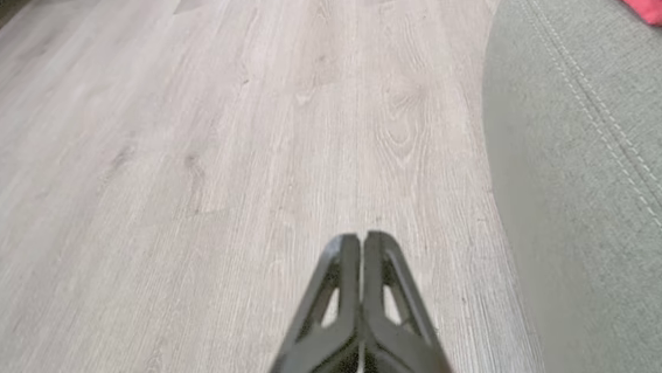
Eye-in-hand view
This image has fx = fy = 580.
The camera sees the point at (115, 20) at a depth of 72.6 inches.
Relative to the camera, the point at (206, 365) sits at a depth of 28.3 inches.
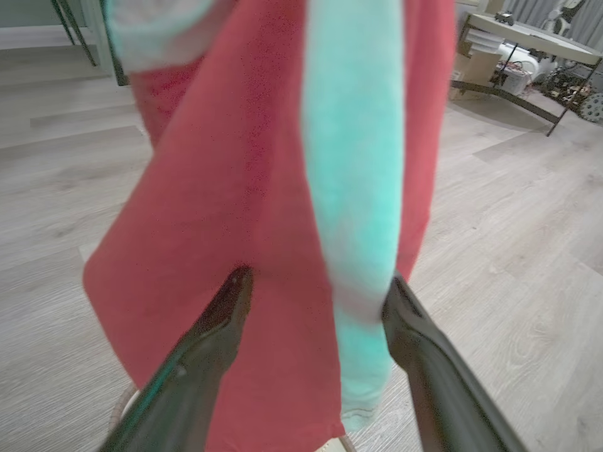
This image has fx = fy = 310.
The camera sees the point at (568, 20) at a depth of 94.5 inches.
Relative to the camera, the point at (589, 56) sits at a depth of 60.1 inches.
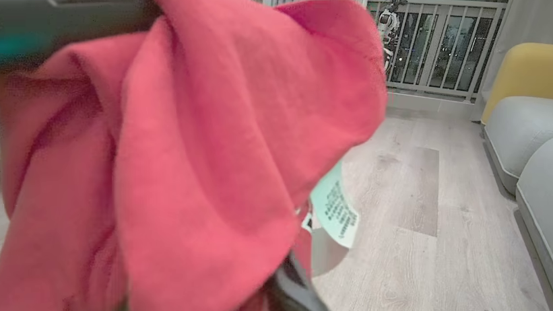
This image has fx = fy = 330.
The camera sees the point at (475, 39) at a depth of 146.8 inches.
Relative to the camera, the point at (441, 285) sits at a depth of 40.8 inches.
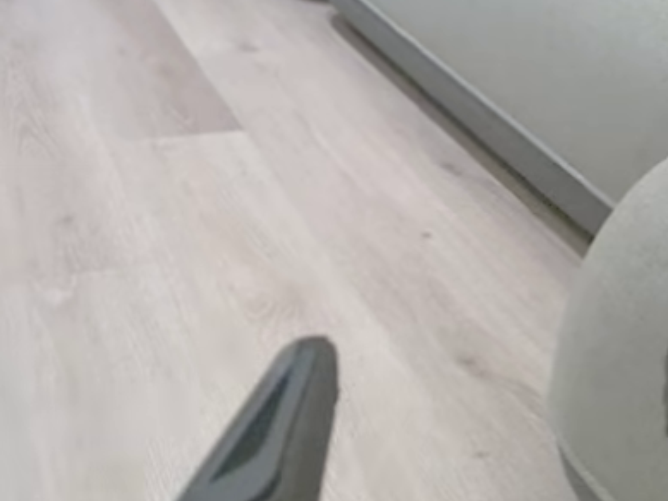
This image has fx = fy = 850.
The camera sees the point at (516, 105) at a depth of 42.1 inches.
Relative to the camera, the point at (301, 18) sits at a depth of 68.6 inches.
